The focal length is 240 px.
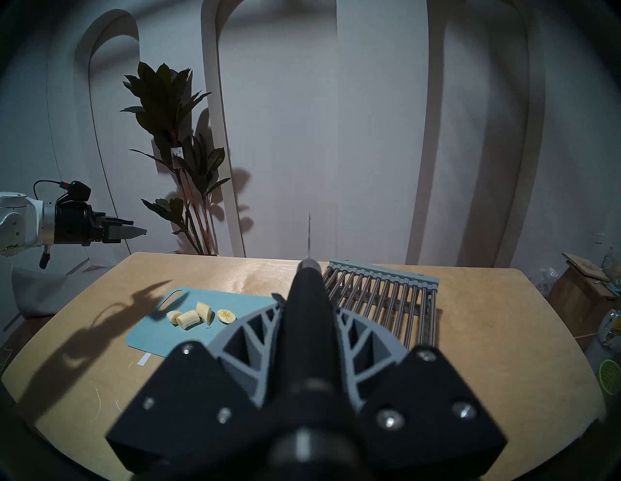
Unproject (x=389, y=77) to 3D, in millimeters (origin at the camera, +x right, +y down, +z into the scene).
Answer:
(452, -898, 1186)

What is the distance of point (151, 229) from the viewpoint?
6.886 ft

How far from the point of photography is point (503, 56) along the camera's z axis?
1.134m

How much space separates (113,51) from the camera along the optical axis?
1.402m

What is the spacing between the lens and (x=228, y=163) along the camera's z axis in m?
1.702

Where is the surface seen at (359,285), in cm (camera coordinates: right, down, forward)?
(9.6, 8.2, 42.9)

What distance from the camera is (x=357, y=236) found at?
162.7 cm

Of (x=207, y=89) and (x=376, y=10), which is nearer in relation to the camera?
(x=376, y=10)

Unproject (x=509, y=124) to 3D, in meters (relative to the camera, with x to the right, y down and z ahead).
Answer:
(1.350, -0.781, 1.315)

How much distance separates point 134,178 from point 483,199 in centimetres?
280.0

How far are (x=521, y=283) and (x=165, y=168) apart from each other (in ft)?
6.549

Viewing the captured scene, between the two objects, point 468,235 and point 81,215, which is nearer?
point 81,215

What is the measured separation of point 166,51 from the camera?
124.1cm

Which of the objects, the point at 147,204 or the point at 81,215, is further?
the point at 147,204

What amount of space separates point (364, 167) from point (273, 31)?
3.429 feet

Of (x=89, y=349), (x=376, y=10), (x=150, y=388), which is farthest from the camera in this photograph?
(x=376, y=10)

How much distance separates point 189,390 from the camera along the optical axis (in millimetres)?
59

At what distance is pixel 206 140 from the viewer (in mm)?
1468

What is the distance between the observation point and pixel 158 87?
1088mm

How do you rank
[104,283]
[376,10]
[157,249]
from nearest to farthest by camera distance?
[104,283], [376,10], [157,249]

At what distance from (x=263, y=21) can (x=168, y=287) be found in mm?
1665

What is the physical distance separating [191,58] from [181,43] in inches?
5.19

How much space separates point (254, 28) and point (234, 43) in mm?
163
